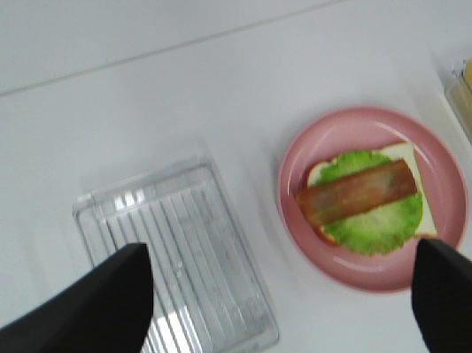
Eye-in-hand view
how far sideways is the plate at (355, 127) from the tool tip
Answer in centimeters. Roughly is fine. Roughly 9 centimeters right for the plate at (355, 127).
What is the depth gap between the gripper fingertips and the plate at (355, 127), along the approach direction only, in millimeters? Still 380 millimeters.
